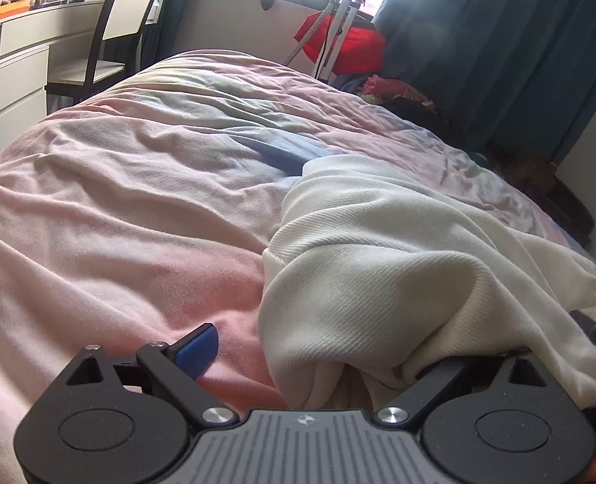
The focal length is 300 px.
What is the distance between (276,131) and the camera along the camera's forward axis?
0.37m

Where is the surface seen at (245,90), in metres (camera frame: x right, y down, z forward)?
(-0.088, -0.250, 0.444)

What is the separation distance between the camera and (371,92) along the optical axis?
50.85 inches

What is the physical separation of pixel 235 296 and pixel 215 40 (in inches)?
71.60

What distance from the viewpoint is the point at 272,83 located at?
51.0cm

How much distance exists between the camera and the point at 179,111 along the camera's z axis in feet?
1.12

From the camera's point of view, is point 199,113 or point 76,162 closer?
point 76,162

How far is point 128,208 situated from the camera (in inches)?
7.93

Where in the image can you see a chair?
[116,30]

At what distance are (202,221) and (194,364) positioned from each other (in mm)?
121

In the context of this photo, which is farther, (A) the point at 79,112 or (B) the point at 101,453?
(A) the point at 79,112

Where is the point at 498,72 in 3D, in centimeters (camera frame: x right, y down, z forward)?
(115.8, -102.3, 124.8)

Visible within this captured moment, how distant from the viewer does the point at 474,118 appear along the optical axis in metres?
1.48

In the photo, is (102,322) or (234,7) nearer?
(102,322)

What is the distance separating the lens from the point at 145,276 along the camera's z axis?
0.17 meters

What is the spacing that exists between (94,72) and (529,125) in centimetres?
240.2

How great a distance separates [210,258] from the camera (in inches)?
7.48

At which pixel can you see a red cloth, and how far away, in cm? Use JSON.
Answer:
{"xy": [363, 49], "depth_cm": 112.8}

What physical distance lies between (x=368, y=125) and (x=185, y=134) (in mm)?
401
